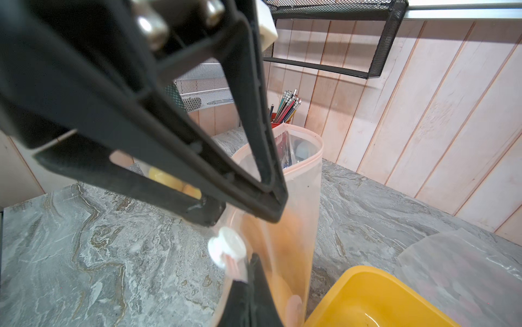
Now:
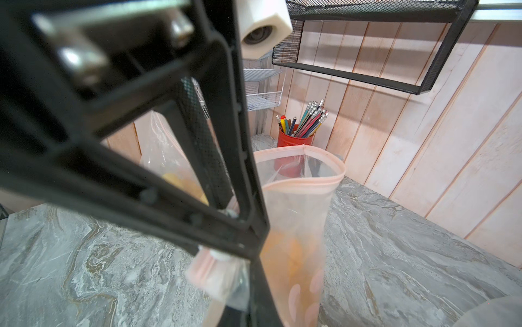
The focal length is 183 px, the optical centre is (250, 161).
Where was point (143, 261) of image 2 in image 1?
[144, 235]
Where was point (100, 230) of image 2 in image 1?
[99, 214]
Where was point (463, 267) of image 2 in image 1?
[411, 217]
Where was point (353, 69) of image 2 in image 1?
[321, 62]
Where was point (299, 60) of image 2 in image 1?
[274, 55]
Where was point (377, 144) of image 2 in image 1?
[344, 126]
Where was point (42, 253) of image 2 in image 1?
[46, 236]
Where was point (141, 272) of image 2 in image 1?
[143, 243]
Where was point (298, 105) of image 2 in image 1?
[275, 96]
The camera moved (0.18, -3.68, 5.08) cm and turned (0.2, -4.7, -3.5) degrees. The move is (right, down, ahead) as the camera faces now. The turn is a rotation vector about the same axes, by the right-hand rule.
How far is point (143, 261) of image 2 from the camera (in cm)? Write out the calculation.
Same point in image 1: (144, 235)
Lens distortion: small, but non-square pixels can throw off triangulation
Depth ≈ 30.3 cm
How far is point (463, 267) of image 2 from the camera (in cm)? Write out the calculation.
Same point in image 1: (411, 217)
Lens distortion: small, but non-square pixels can throw off triangulation
Depth ≈ 33.9 cm
